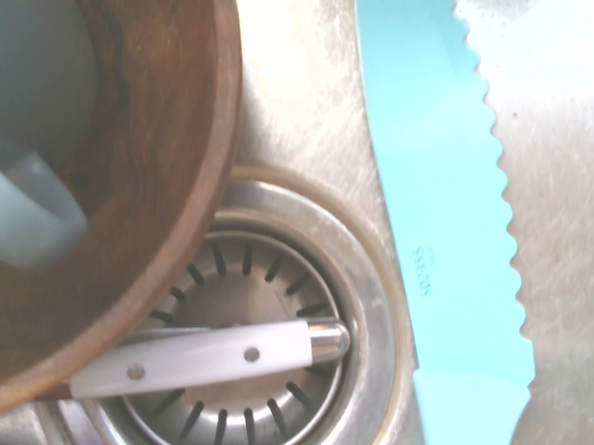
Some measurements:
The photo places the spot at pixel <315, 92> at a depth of 7.3in.
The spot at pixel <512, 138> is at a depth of 7.4in.
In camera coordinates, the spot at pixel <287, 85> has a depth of 7.3in.
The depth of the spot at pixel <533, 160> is 7.4in.
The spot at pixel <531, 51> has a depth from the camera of 7.5in.
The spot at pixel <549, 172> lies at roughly 7.4in from the camera.
